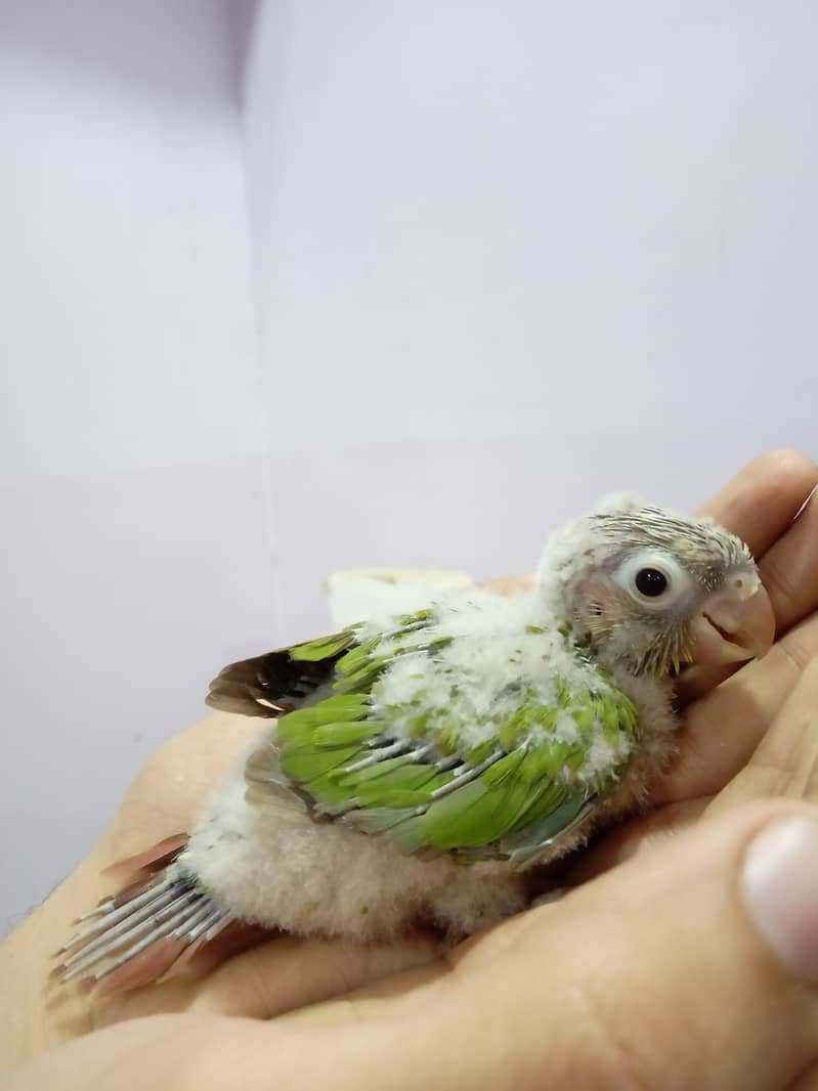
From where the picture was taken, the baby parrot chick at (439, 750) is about 150mm away.
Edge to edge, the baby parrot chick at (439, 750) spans 49mm.
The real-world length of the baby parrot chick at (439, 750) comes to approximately 125mm.
